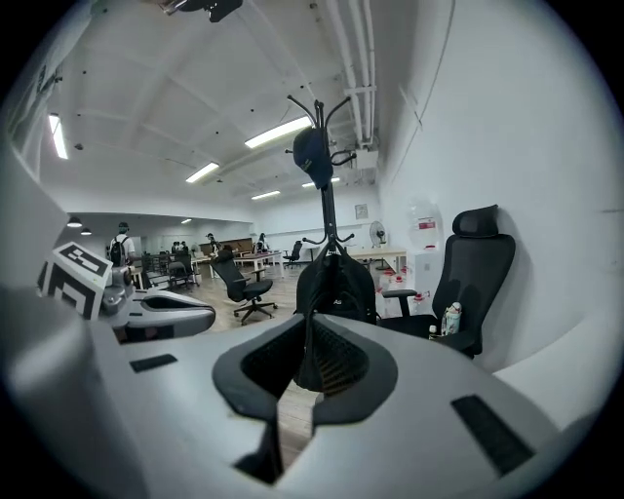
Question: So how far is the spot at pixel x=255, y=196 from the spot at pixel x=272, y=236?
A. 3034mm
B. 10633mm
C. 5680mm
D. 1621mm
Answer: D

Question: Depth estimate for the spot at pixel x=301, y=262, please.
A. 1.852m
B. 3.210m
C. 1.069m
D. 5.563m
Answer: D

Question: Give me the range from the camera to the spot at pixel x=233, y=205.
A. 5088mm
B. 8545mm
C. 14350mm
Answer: A

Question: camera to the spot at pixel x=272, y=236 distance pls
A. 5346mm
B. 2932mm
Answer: A

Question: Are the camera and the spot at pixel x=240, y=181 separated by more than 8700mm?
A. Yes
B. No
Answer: B

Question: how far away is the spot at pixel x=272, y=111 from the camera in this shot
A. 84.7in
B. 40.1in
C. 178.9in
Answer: A

